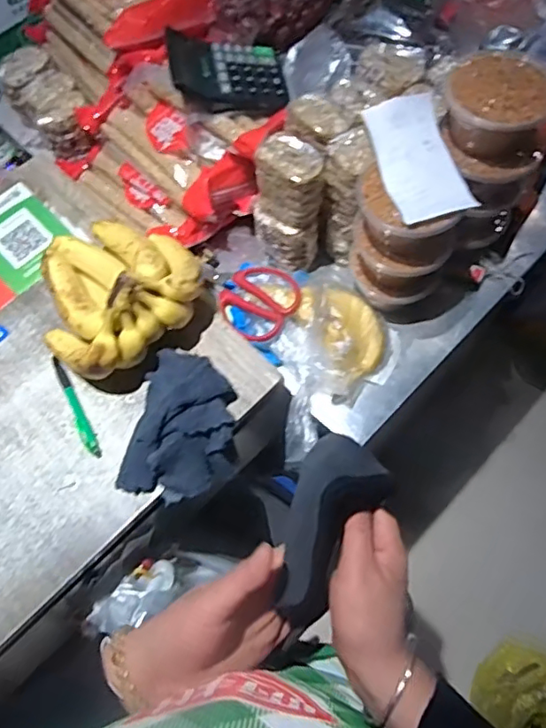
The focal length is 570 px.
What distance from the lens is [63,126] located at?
77.7cm

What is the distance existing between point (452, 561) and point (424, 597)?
0.361 feet

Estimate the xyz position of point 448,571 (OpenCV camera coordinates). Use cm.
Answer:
(42.2, 50.0, 140.0)

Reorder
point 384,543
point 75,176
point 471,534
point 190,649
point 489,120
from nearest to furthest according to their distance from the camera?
point 190,649, point 384,543, point 489,120, point 75,176, point 471,534

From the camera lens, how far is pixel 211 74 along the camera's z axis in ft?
2.245

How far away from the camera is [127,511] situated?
60.7 centimetres

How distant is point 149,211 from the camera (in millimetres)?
776

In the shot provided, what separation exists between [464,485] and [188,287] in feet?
3.561

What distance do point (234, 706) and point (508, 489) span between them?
4.167 ft

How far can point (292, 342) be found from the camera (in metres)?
0.692

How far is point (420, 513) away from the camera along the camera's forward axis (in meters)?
1.455

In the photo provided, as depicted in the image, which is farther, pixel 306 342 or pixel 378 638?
pixel 306 342

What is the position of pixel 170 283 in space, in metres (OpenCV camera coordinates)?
(-0.110, -0.086, 0.606)

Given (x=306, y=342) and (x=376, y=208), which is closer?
(x=376, y=208)

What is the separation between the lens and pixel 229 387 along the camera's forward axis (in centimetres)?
62.5

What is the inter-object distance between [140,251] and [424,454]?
1.076 meters

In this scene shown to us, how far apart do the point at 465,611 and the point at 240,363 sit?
101.9 centimetres

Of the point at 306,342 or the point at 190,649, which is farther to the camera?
the point at 306,342

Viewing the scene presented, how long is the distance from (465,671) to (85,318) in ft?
3.869

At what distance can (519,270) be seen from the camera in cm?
77.0

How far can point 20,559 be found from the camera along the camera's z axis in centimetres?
59.1

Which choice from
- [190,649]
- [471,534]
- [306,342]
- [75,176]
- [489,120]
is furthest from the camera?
[471,534]

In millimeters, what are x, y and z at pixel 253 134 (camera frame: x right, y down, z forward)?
(-23, -273, 670)
